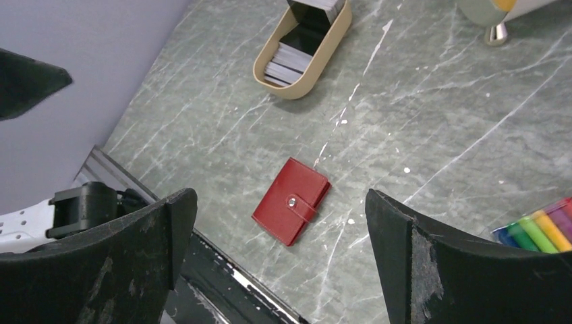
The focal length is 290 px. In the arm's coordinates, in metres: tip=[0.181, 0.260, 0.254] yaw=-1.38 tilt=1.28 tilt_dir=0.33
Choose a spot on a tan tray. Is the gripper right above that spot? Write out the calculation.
Tan tray: at (295, 91)
Spot straight below the gripper: (374, 244)
Offset right in the picture ≈ -0.087 m
Offset up in the picture ≈ 0.225 m
Picture right, in the arm's axes = (cos(yaw), sin(yaw)) = (cos(-1.38), sin(-1.38)) = (0.190, -0.982)
Picture up, in the arm's axes = (-sin(yaw), cos(yaw)) = (0.982, 0.190)
Move = offset right * picture right + offset up * picture up = -0.087 * (0.190, -0.982) + 0.225 * (0.982, 0.190) = (0.204, 0.128) m
New position = tip + move = (0.181, 0.260) + (0.204, 0.128) = (0.385, 0.388) m
Length of the move = sqrt(0.204^2 + 0.128^2) = 0.241 m
Lined up (within 0.02 m)? 0.241 >= 0.02, so no
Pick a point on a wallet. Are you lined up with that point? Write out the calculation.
Wallet: at (284, 212)
Spot straight below the gripper: (374, 244)
Offset right in the picture ≈ -0.112 m
Offset up in the picture ≈ 0.046 m
Picture right, in the arm's axes = (cos(yaw), sin(yaw)) = (cos(-1.38), sin(-1.38)) = (0.190, -0.982)
Picture up, in the arm's axes = (-sin(yaw), cos(yaw)) = (0.982, 0.190)
Move = offset right * picture right + offset up * picture up = -0.112 * (0.190, -0.982) + 0.046 * (0.982, 0.190) = (0.024, 0.119) m
New position = tip + move = (0.181, 0.260) + (0.024, 0.119) = (0.205, 0.379) m
Length of the move = sqrt(0.024^2 + 0.119^2) = 0.121 m
Lined up (within 0.02 m)? 0.121 >= 0.02, so no
